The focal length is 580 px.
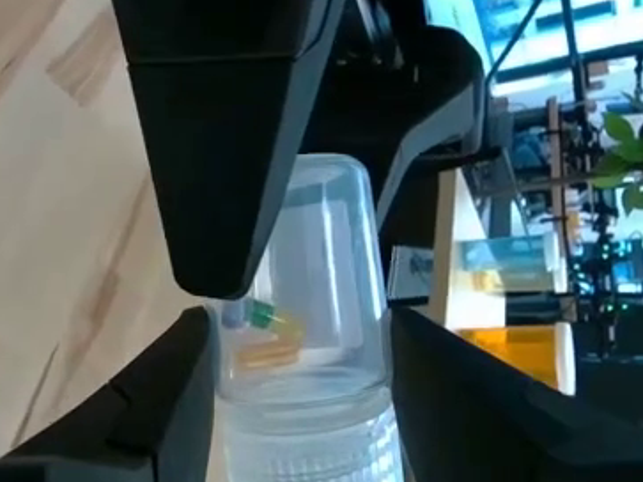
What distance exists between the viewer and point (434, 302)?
386mm

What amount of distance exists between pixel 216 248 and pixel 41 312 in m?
0.221

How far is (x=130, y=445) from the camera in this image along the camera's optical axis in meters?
0.059

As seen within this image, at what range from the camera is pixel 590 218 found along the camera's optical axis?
156.03 inches

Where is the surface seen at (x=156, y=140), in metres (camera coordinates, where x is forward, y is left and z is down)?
(0.086, 0.025, -0.015)

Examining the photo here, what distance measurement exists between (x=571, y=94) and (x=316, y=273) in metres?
4.466

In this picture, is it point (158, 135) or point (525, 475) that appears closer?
point (525, 475)

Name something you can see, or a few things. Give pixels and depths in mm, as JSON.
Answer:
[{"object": "white ribbed cap", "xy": [307, 458], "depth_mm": 98}]

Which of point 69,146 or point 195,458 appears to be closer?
point 195,458

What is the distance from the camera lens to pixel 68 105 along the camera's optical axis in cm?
29.2

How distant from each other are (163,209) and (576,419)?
0.062 meters

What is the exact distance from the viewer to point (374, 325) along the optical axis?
104 millimetres

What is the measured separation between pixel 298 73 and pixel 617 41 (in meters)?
4.584

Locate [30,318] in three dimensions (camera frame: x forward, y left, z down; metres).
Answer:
(0.262, 0.139, 0.037)

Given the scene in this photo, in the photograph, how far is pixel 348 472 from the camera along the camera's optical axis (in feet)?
0.327

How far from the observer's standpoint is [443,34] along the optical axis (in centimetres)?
17.7

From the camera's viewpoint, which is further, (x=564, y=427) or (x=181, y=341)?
(x=181, y=341)

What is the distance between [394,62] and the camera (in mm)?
161
